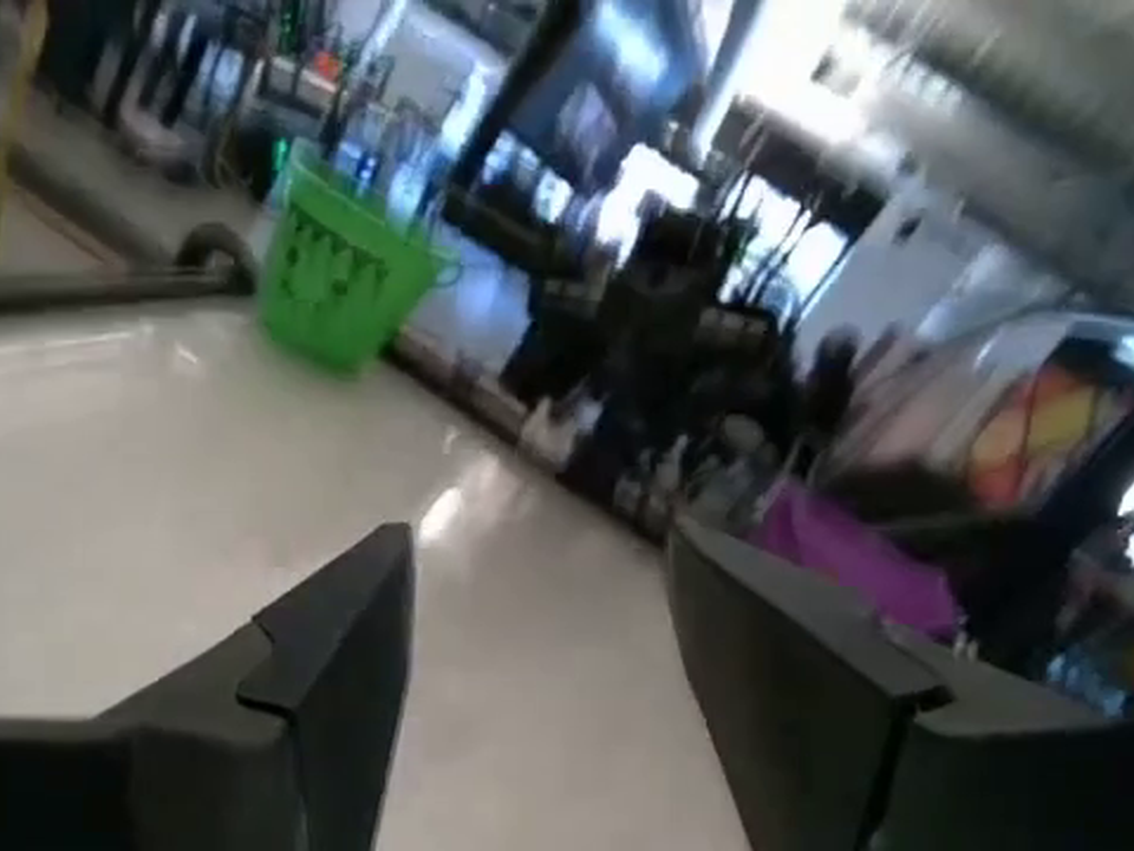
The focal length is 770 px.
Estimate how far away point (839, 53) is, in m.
4.102
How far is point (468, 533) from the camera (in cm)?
54.5
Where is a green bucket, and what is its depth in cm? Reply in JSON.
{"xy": [353, 270], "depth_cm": 61.0}
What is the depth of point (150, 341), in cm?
51.6
